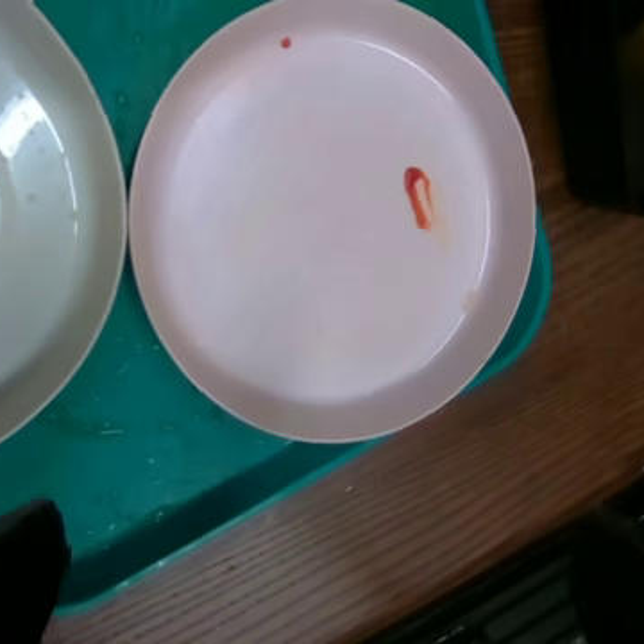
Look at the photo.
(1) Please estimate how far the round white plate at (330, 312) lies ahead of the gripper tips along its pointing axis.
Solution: Roughly 0.170 metres.
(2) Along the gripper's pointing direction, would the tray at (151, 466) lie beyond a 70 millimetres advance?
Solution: Yep.
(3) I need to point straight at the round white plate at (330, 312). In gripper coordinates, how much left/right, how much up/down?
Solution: Right: 0.006 metres, down: 0.040 metres.
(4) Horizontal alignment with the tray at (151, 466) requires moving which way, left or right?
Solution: Left.
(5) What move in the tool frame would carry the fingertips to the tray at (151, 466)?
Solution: Left: 0.071 metres, down: 0.092 metres, forward: 0.126 metres.
